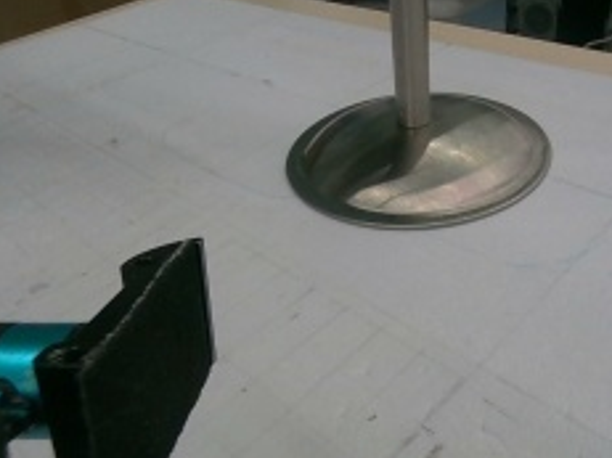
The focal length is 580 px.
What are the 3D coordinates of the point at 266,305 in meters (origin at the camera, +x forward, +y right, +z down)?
(0.242, -0.016, 0.032)

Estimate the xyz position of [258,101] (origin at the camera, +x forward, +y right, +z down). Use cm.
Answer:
(41.4, -3.2, -8.9)

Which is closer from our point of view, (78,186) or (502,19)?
(78,186)

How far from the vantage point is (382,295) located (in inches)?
9.20

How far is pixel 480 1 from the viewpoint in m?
2.379

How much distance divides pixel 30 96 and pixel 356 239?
351 mm

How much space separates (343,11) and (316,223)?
1.126 feet

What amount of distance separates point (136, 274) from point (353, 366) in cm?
13.2

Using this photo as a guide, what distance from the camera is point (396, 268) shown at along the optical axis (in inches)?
9.65

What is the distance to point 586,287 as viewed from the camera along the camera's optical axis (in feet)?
0.709

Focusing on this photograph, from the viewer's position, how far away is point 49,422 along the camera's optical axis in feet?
0.228

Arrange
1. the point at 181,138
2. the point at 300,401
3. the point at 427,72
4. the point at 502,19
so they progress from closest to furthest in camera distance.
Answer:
the point at 300,401 < the point at 427,72 < the point at 181,138 < the point at 502,19

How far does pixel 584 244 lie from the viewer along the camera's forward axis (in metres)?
0.236

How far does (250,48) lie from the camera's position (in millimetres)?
511

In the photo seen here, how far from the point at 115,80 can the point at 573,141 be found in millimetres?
364

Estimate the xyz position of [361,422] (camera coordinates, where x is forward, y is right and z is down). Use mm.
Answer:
(187, 19, 64)

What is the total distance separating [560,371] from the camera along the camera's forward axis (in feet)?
0.615

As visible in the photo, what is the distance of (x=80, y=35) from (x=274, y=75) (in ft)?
0.920

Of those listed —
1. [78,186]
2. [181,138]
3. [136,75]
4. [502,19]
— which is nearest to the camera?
[78,186]

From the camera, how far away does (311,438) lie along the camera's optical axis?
0.186m

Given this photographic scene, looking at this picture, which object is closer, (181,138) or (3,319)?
(3,319)

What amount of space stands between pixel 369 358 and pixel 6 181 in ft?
0.908

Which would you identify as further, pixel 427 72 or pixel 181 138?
pixel 181 138
